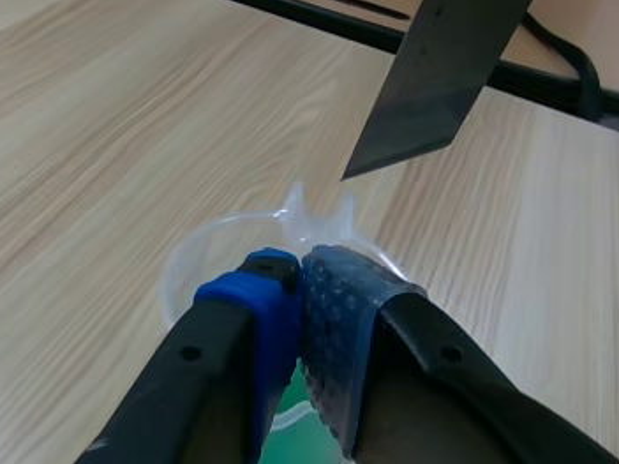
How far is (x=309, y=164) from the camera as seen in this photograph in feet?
1.52

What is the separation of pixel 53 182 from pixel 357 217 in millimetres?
182

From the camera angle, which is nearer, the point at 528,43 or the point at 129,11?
the point at 129,11

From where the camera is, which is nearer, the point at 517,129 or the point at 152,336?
the point at 152,336

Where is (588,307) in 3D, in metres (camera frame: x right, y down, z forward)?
(0.160, 0.044, 0.414)

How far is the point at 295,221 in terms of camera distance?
0.28 meters

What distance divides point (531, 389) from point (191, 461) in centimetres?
30.9

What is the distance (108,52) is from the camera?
0.52 m

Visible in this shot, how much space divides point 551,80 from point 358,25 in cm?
18.2

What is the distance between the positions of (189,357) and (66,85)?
427mm

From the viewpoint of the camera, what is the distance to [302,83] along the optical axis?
55.2 cm

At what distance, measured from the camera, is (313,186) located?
44.7cm

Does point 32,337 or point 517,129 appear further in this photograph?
point 517,129

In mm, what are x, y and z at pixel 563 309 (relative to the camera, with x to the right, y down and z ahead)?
(144, 45, 409)

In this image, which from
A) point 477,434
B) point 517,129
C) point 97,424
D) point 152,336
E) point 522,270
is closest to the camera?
point 477,434

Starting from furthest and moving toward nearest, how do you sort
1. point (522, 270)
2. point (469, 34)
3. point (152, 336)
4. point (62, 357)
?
point (522, 270), point (152, 336), point (62, 357), point (469, 34)

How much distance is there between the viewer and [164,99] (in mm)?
487

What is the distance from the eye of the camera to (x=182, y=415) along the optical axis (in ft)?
0.26

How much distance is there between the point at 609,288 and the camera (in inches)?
17.10

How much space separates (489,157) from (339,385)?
43.7 centimetres

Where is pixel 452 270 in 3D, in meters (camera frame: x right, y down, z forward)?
(0.082, 0.023, 0.413)

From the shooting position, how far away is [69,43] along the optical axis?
52.0 cm

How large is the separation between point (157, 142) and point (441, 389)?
0.38 metres
